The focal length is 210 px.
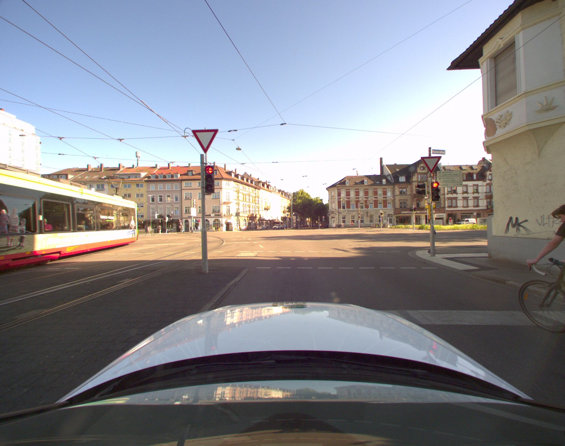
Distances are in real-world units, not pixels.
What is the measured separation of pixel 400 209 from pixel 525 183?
55869 mm

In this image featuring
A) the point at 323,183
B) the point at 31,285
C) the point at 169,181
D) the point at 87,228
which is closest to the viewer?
the point at 31,285

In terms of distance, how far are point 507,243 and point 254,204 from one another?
69.0m

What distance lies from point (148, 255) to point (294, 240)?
10111 millimetres

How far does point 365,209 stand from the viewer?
57061 millimetres

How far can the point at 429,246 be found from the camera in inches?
496

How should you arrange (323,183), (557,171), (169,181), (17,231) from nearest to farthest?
(557,171) → (17,231) → (323,183) → (169,181)

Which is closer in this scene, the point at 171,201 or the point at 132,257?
the point at 132,257

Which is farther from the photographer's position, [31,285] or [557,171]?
[557,171]

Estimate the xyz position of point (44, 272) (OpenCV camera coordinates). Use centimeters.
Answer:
(-771, 161, 673)

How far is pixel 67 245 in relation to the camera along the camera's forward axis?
29.2 feet

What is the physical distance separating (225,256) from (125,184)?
65575 mm

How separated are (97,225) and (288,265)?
10693 mm

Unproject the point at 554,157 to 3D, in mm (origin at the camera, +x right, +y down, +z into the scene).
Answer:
(7299, -1729, 5759)

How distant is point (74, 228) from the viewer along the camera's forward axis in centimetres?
942

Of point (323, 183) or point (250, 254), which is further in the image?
point (323, 183)

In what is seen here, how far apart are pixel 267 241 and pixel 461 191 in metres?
64.0

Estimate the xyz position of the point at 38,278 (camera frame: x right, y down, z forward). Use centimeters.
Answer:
(-697, 157, 594)

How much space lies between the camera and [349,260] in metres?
8.37

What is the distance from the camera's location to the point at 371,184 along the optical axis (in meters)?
57.4

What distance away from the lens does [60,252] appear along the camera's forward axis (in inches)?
355

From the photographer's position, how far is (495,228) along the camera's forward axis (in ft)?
24.6

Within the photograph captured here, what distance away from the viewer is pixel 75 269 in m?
7.11
